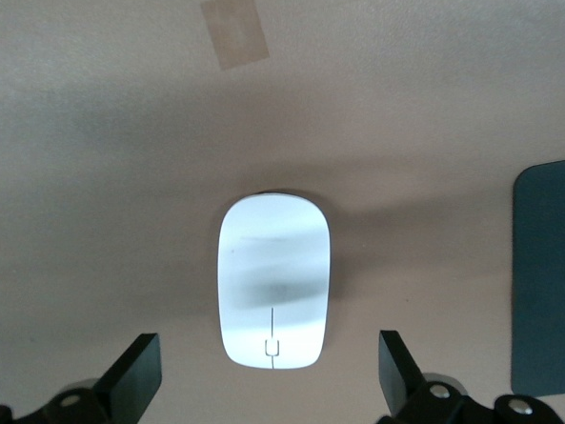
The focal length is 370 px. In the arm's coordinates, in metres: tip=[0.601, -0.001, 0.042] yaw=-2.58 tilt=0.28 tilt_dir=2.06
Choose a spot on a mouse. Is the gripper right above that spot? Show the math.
Mouse: pixel (273, 248)
Where the gripper would land: (276, 293)
Offset right in the image ≈ -0.001 m
Offset up in the image ≈ 0.025 m
Image right, in the arm's axes = (cos(yaw), sin(yaw)) = (cos(-2.58), sin(-2.58)) = (-0.846, -0.533)
Image up, in the arm's axes = (-sin(yaw), cos(yaw)) = (0.533, -0.846)
Move = offset right × image right + offset up × image up = -0.001 × (-0.846, -0.533) + 0.025 × (0.533, -0.846) = (0.014, -0.021) m
New position = tip + move = (0.601, -0.001) + (0.014, -0.021) = (0.615, -0.022) m
Length of the move = √(0.014² + (-0.021)²) = 0.025 m
Lined up (within 0.02 m)? 0.025 ≥ 0.02, so no
